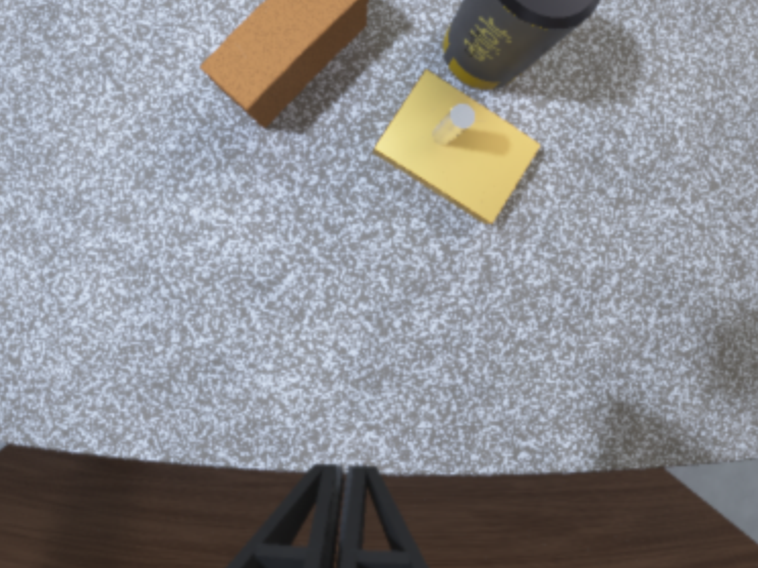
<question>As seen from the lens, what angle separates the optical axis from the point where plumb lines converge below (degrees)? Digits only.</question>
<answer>6</answer>
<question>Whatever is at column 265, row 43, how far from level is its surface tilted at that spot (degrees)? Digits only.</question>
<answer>0</answer>
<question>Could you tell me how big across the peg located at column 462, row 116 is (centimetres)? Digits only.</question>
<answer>1.2</answer>
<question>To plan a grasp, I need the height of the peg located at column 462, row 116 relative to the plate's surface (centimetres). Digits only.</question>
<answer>6.4</answer>
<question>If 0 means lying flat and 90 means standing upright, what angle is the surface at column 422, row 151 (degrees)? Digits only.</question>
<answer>1</answer>
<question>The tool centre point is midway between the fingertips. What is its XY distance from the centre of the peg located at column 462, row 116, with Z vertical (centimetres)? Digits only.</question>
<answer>10.6</answer>
